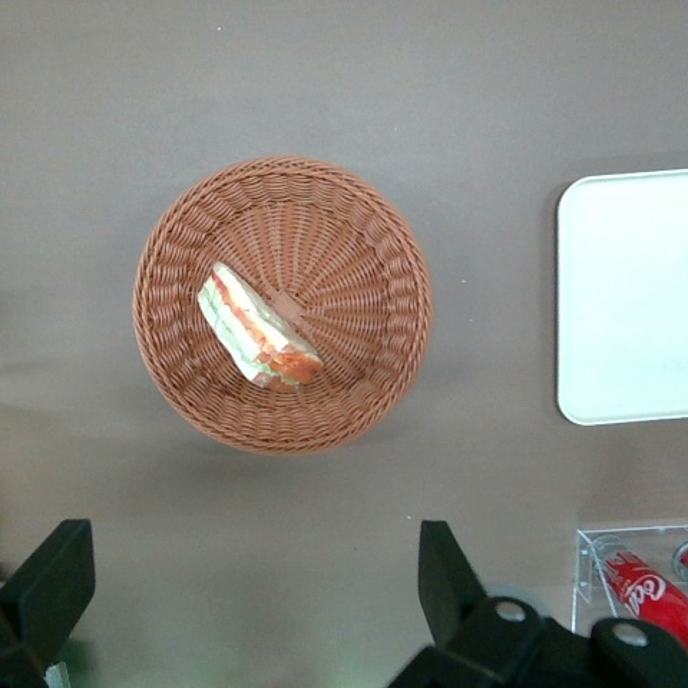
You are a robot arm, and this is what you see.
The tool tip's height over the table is 45 cm.
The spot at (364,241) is 2 cm above the table.
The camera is 60 cm above the table.
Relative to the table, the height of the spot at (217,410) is 4 cm.
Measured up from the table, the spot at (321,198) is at 3 cm.
